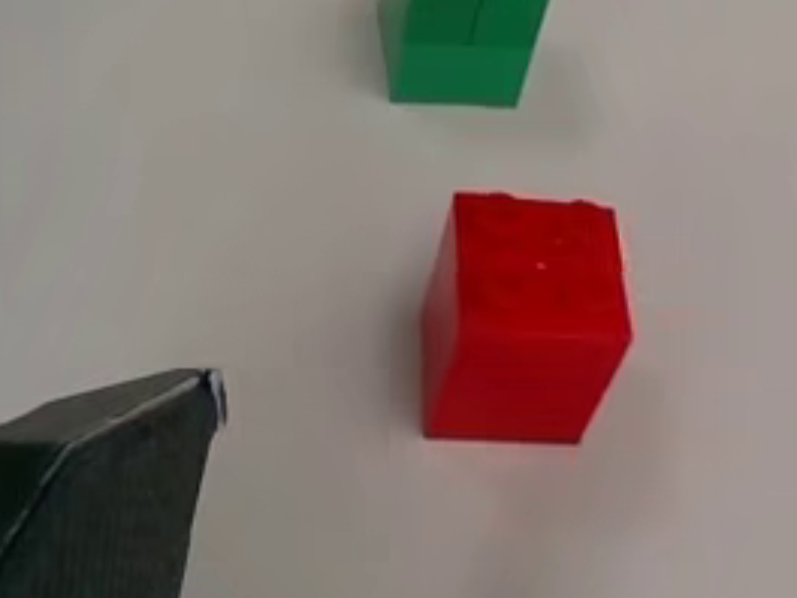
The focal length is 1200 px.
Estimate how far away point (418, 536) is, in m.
0.214
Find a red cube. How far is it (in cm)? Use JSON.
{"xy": [526, 318], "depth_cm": 20.2}
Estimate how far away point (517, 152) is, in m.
0.273
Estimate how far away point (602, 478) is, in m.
0.230
